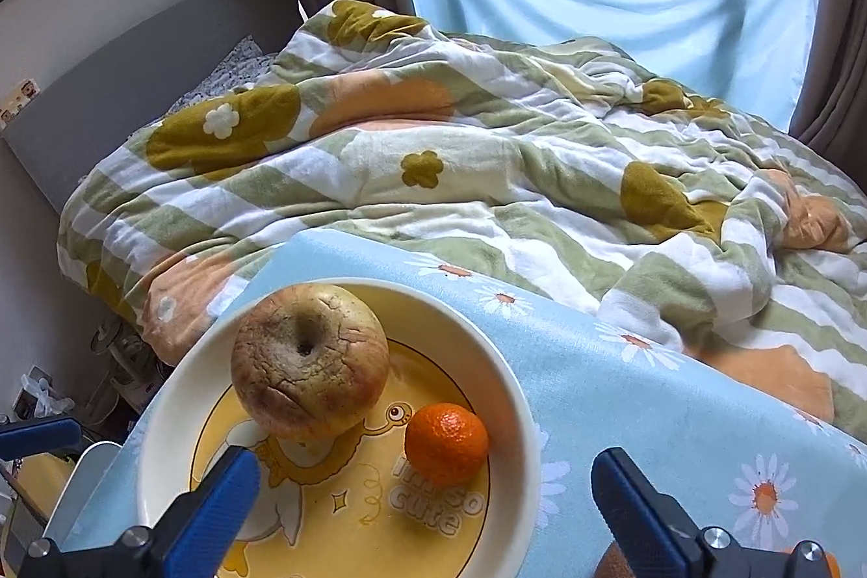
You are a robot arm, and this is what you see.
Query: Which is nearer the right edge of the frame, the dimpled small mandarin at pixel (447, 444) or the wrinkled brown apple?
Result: The dimpled small mandarin
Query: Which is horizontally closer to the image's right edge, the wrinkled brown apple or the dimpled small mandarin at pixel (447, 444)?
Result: The dimpled small mandarin
